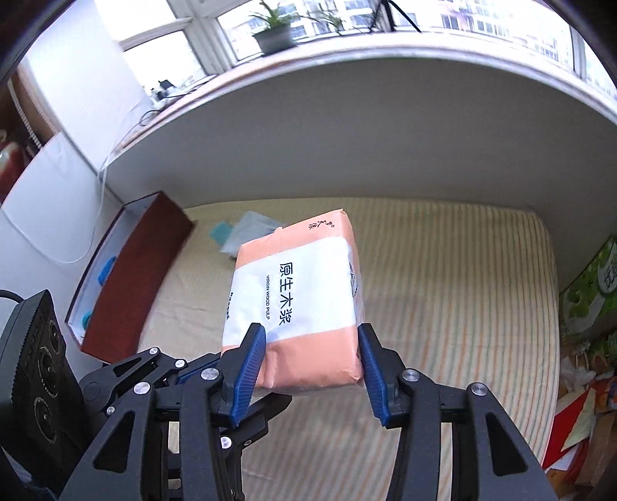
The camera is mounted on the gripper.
Report the depth value at the tissue pack located at (305, 278). [inches] A rough figure will do.

5 inches.

Report the depth value at the dark red open box located at (131, 278). [inches] A rough figure will do.

12 inches.

Report the depth value at the striped sheet located at (444, 278). [inches] A rough figure will do.

9 inches.

Report the depth value at point (329, 95). [inches] A rough figure will do.

8 inches.

Report the depth value at point (400, 182). [inches] A rough figure will do.

10 inches.

Report the depth value at point (167, 217). [inches] A rough figure will do.

14 inches.

From point (166, 241), how far is the striped sheet located at (444, 278)? [inches] A rough figure will do.

17 inches.

